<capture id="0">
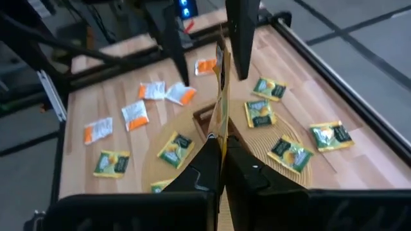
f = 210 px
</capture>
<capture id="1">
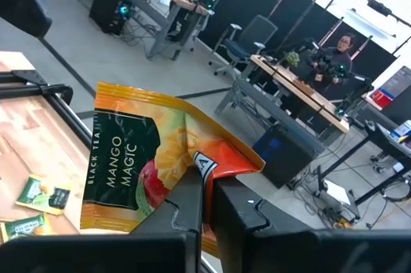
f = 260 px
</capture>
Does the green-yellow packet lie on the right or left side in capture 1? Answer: Left.
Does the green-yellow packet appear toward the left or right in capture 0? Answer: Right.
